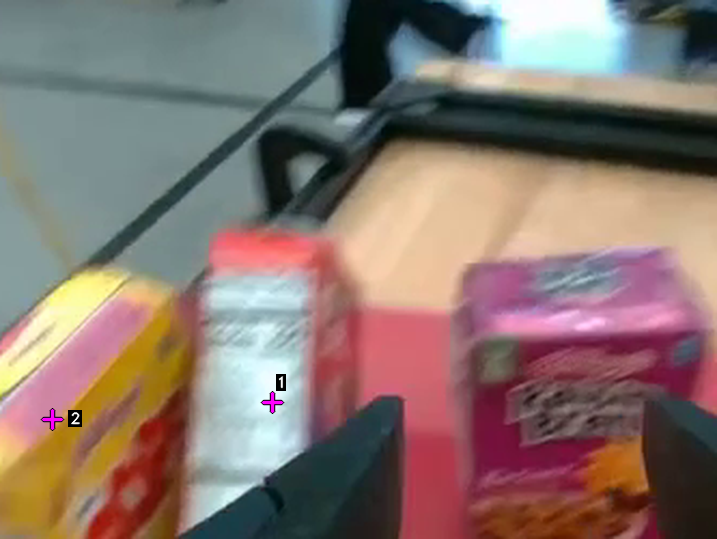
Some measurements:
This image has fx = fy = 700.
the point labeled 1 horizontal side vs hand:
left
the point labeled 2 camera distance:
179 millimeters
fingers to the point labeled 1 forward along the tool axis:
94 millimeters
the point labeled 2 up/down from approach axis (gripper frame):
down: 36 millimeters
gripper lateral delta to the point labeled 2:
left: 114 millimeters
